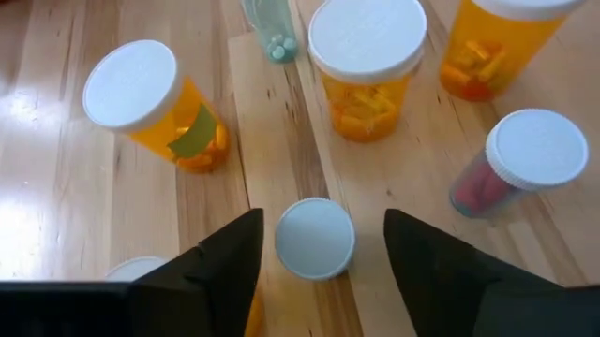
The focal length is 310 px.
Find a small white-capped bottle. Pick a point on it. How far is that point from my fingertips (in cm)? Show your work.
Where the fingertips would meet: at (330, 224), depth ≈ 11.0 cm
Small white-capped bottle: at (315, 238), depth ≈ 9.1 cm
Forward = object depth - fingertip depth = 9.1 - 11.0 = -1.9 cm
Right of the fingertips ≈ -0.6 cm
Down from the fingertips ≈ 0.1 cm
Distance = sqrt(forward^2 + right^2 + down^2) = sqrt((-1.9)^2 + (-0.6)^2 + 0.1^2) = 2.0 cm
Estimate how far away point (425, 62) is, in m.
0.179
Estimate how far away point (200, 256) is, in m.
0.069
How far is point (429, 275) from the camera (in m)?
0.077
